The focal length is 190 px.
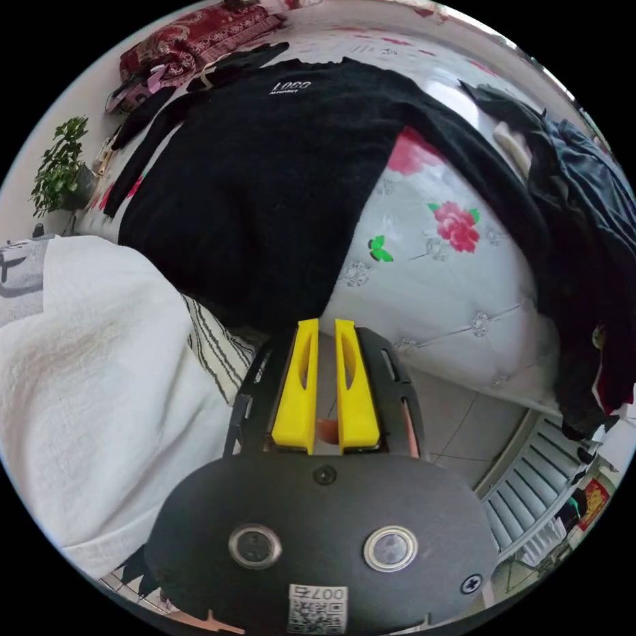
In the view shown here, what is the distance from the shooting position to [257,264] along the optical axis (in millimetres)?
253

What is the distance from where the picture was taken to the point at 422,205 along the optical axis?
8.81 inches

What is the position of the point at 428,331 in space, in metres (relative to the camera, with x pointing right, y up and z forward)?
(0.150, -0.018, 0.233)

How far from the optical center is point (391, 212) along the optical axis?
0.231m

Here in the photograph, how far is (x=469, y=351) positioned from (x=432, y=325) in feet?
0.259

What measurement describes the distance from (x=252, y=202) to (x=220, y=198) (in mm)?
64

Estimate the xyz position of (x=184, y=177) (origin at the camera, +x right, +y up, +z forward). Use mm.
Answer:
(-259, 277, 260)

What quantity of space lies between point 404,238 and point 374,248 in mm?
45

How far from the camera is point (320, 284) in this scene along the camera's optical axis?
245mm

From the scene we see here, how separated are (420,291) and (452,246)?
0.287ft

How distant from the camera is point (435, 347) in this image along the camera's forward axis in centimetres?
23.6

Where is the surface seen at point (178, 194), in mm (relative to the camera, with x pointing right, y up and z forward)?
(-261, 235, 259)

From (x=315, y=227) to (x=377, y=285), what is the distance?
0.356 feet

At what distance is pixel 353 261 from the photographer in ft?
0.775

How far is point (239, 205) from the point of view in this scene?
245mm

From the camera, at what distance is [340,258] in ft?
0.765

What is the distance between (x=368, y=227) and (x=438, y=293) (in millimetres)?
128

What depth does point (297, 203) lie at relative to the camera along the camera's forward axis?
23.1 centimetres
